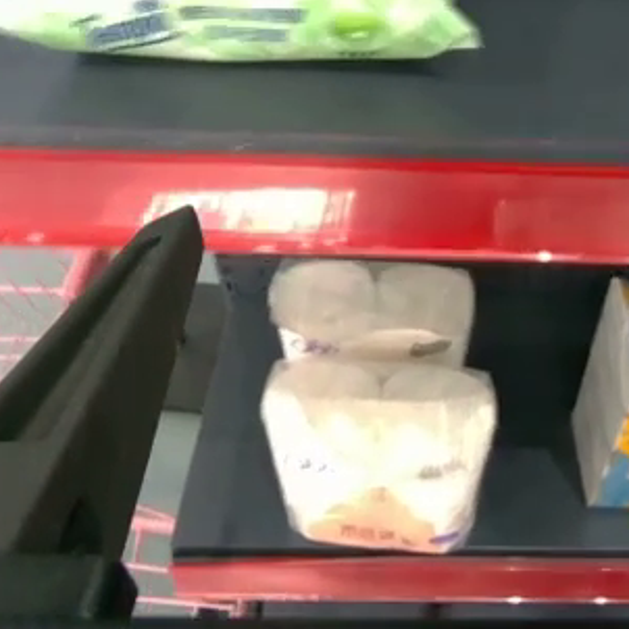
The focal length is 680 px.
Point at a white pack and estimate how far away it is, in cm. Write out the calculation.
Pixel: (380, 428)
Opposite edges: (271, 446), (484, 463)
Size in pixels = sqrt((484 - 271)^2 + (463 - 446)^2) = 214 px
True size: about 15.0 cm
Depth = focal length * true size / size in pixels = 680 * 15.0 / 214 = 47.7 cm
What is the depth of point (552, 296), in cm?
72.6
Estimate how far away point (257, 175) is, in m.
0.259
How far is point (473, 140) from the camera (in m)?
0.261
